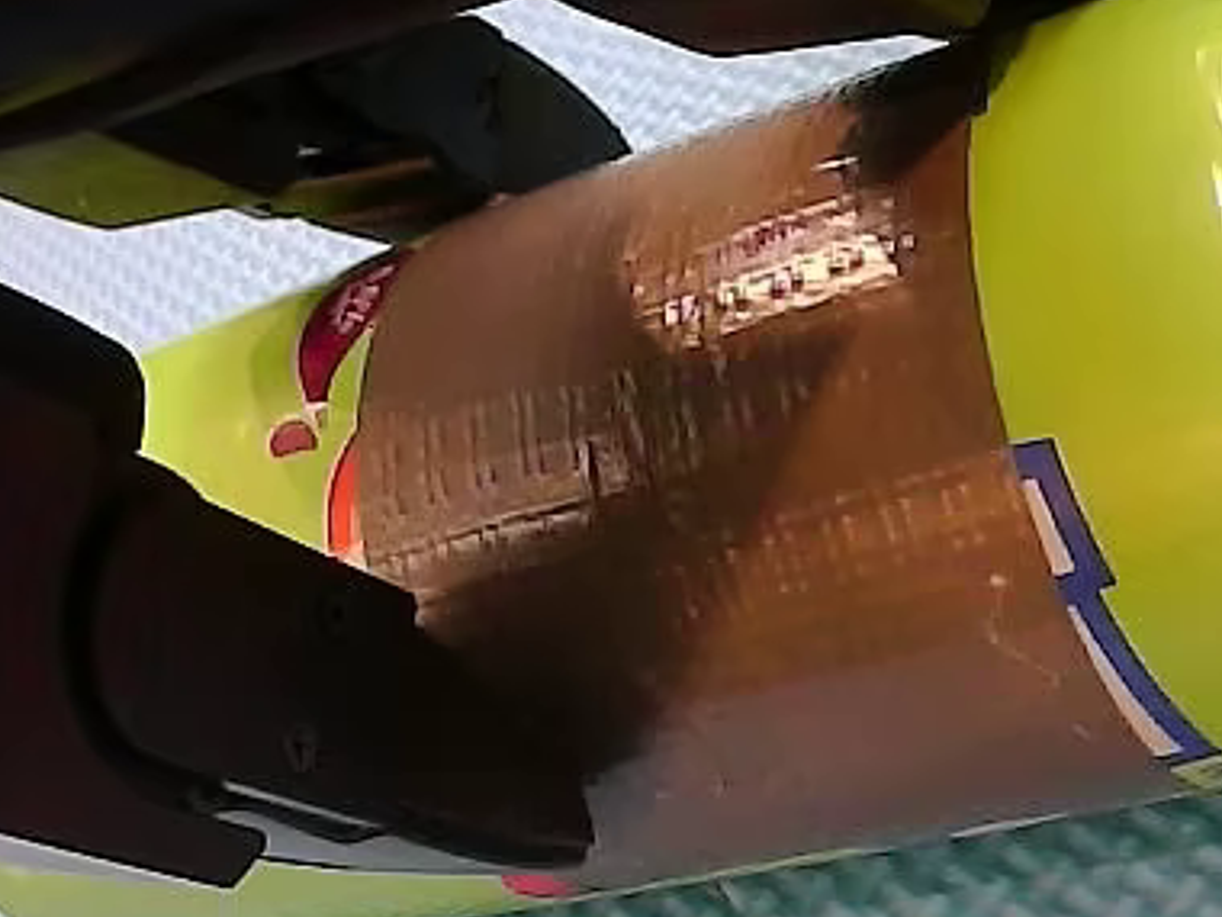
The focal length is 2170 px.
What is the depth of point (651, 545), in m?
0.142
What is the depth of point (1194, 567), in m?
0.132
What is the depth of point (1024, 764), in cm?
14.6
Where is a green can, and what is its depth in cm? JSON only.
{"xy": [1033, 429], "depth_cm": 13.2}
